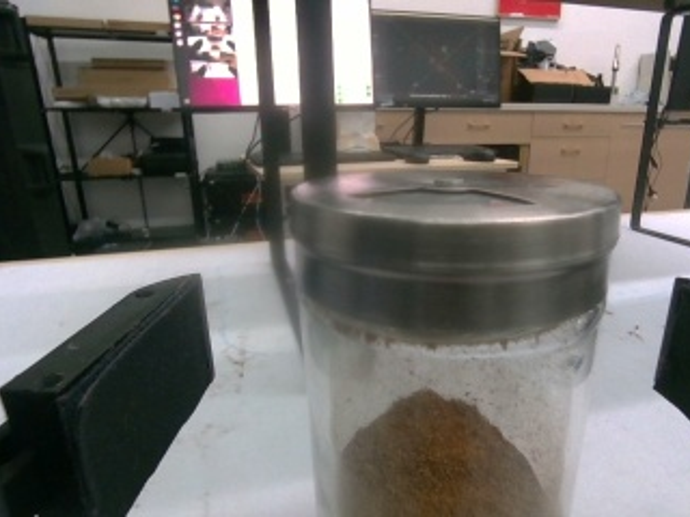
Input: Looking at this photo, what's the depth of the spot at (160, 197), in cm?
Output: Approximately 303.5 cm.
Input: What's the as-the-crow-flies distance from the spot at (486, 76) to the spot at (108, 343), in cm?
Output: Approximately 181.1 cm.
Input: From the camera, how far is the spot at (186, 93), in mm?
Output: Approximately 1410 mm.
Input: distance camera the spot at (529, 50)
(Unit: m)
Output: Approximately 2.864 m.
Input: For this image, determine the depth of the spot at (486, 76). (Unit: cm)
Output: Approximately 165.7 cm.
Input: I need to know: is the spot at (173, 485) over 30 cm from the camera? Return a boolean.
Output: False
